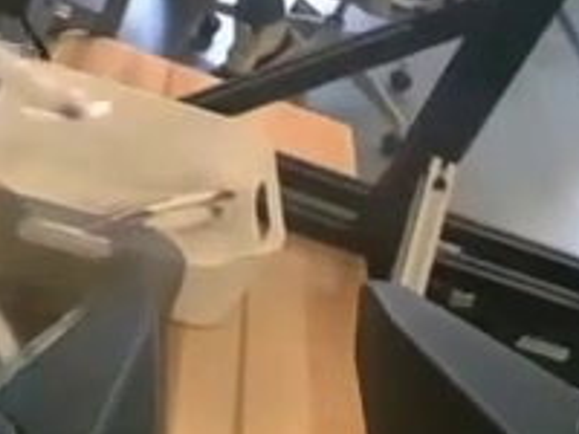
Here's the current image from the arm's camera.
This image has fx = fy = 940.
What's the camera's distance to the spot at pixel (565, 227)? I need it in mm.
Approx. 2739 mm
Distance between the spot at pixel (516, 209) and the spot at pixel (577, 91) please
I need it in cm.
Approx. 104.5 cm
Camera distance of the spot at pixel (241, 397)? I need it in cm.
Approx. 59.6 cm
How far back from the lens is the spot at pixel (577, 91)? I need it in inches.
Approx. 139.4 in
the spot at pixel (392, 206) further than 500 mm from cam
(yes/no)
Yes
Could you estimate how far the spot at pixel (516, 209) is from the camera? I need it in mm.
Approx. 2695 mm
